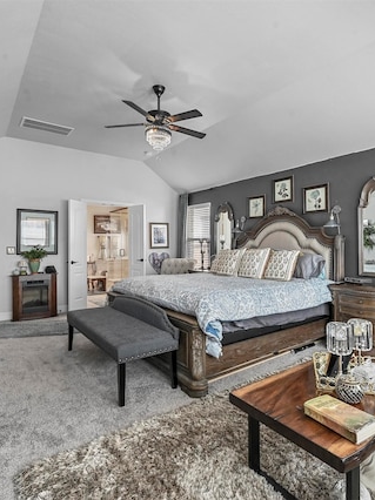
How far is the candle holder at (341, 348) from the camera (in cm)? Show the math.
Opposite edges: (337, 321), (340, 375)
Real size ≈ 29.1 cm
Apparent size = √((340 - 337)² + (375 - 321)²) = 54 px
Focal length ≈ 330 px
Distance = focal length · real size / apparent size = 330 · 29.1 / 54 = 177.8 cm
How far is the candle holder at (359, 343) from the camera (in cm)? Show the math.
Opposite edges: (353, 318), (361, 362)
Real size ≈ 24.7 cm
Apparent size = √((361 - 353)² + (362 - 318)²) = 45 px
Distance = focal length · real size / apparent size = 330 · 24.7 / 45 = 181.1 cm
